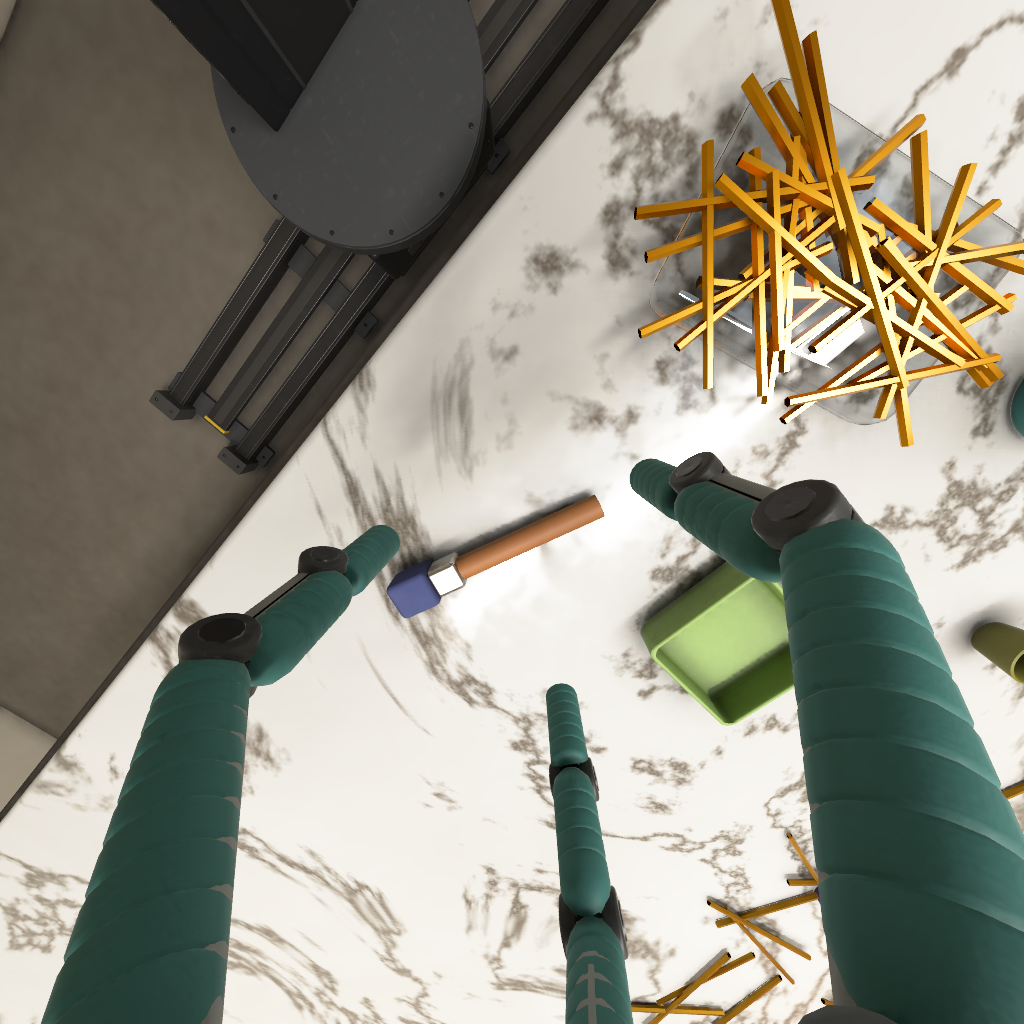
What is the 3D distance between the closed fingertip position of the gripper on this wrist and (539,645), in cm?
13.0

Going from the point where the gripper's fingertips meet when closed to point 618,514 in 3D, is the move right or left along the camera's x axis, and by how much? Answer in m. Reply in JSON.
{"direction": "right", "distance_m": 0.063}

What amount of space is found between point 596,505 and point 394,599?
14.2 centimetres

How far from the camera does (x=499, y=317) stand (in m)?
0.21

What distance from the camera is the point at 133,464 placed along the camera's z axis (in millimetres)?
1034

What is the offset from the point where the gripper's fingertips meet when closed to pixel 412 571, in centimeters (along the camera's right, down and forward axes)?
(-7.4, 0.8, 7.6)

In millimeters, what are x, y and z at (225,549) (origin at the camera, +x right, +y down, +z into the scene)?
(-204, 27, 258)

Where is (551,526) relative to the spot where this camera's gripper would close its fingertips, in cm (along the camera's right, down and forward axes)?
(1.7, -2.2, 6.2)

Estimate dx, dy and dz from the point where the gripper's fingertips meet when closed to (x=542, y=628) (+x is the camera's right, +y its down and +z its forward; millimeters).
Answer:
(15, 55, 105)

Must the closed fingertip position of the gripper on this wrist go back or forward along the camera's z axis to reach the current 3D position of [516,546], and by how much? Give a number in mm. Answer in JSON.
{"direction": "forward", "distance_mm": 66}

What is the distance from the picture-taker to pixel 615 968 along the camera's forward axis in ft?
0.30

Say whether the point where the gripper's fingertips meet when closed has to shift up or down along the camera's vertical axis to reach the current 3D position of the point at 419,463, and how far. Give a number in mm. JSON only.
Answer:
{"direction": "up", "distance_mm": 62}

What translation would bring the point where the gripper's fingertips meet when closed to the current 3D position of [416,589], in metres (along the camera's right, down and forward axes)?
(-0.069, 0.019, 0.068)

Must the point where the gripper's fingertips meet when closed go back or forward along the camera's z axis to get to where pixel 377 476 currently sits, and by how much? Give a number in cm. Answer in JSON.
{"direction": "forward", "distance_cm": 7.3}

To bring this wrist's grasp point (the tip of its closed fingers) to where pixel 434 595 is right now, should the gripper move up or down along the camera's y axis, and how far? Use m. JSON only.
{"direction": "down", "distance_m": 0.023}

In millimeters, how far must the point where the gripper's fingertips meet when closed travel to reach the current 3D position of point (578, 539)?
91

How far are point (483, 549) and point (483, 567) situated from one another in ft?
0.04

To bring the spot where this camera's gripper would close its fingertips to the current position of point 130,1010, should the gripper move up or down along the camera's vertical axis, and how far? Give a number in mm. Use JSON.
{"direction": "down", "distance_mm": 20}

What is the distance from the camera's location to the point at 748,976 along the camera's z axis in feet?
1.29
